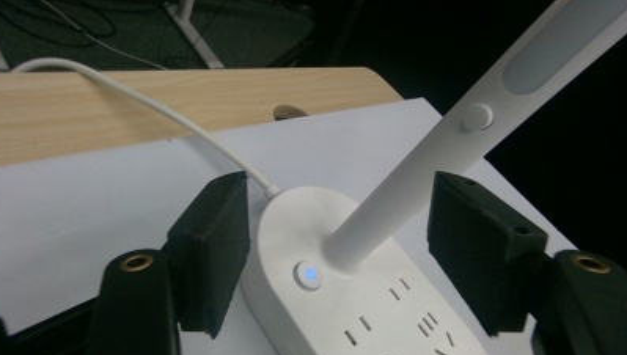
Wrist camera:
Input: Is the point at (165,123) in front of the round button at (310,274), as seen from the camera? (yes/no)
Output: no
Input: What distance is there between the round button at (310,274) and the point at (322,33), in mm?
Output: 1364mm
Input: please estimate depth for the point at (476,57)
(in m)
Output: 0.82m
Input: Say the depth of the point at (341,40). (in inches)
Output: 49in
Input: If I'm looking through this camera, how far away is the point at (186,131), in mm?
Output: 272mm
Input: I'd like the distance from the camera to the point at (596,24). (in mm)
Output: 96mm
